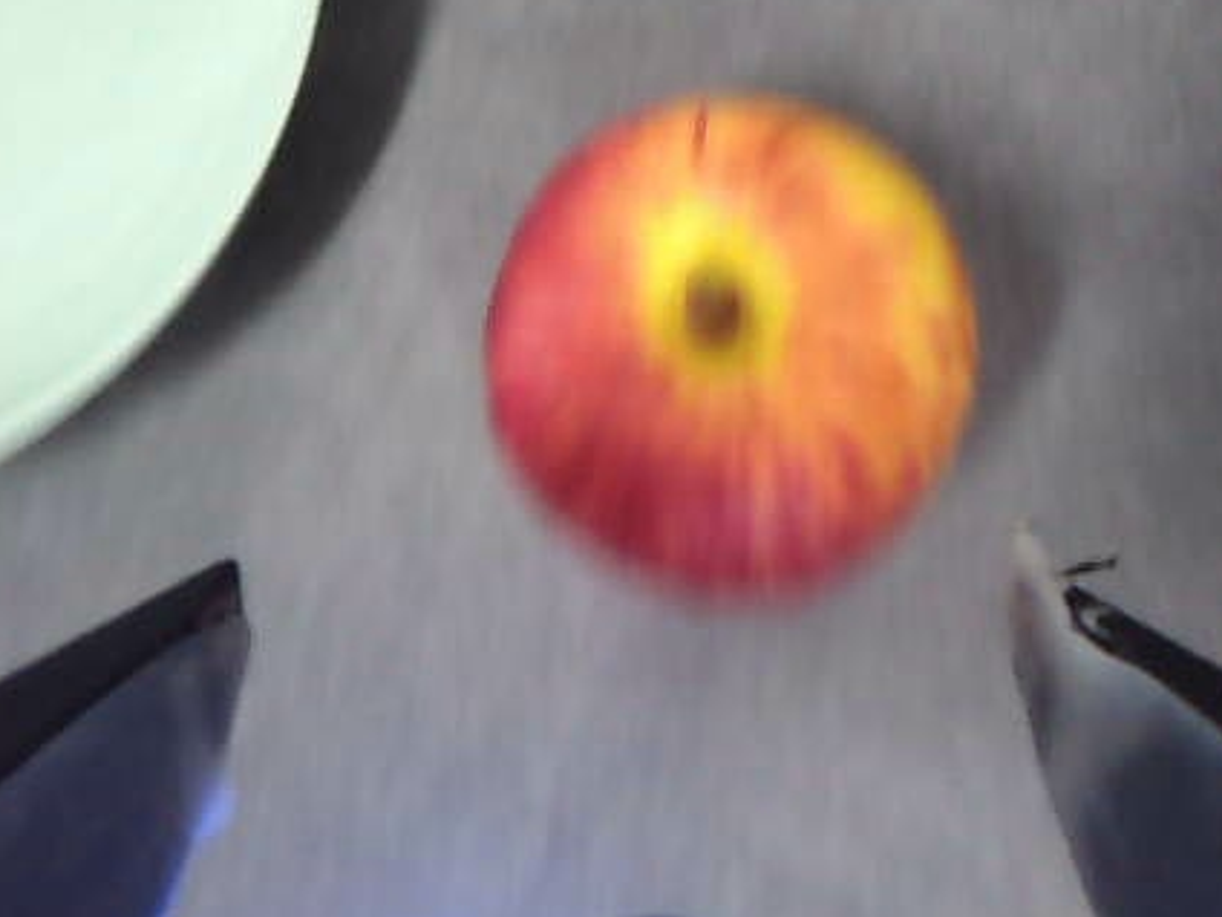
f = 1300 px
I'm about to grab the apple. How wide is it in millimeters? A rough figure will do.
Just about 73 millimeters.

Checking: how far is the apple from my camera right now in millimeters? A rough figure will do.
184 millimeters or so.

